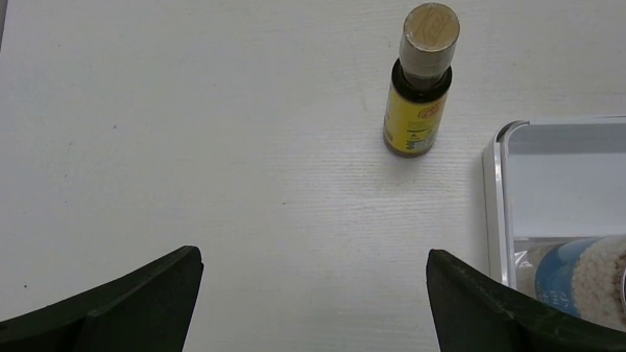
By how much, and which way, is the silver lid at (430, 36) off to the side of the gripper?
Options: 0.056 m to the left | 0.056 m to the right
0.056 m to the right
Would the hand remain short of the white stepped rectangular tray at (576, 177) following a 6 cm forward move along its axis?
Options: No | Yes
Yes
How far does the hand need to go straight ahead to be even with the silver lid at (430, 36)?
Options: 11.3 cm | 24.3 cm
11.3 cm
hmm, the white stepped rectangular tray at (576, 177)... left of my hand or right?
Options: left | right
right
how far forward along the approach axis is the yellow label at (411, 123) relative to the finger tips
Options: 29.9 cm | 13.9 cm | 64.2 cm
13.9 cm
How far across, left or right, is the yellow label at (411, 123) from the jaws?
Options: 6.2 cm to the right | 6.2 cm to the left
6.2 cm to the right
